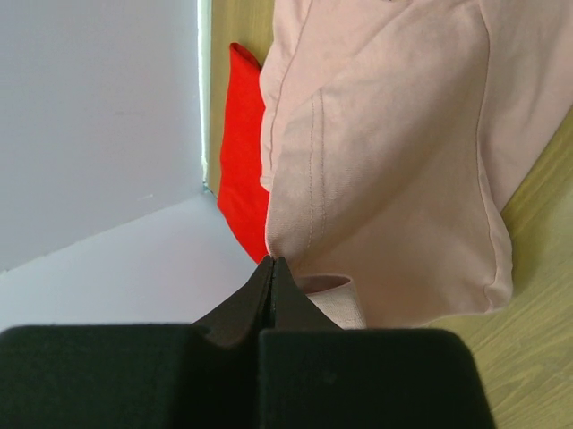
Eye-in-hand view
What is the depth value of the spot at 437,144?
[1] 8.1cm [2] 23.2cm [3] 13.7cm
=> 2
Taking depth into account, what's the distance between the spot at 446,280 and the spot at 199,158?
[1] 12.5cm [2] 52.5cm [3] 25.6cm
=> 2
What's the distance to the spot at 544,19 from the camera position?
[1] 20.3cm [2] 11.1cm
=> 1
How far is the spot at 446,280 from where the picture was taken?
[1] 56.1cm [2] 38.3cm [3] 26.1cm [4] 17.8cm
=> 3
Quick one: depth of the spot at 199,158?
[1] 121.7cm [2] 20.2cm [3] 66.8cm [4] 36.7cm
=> 3
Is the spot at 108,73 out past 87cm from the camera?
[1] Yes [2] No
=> 2
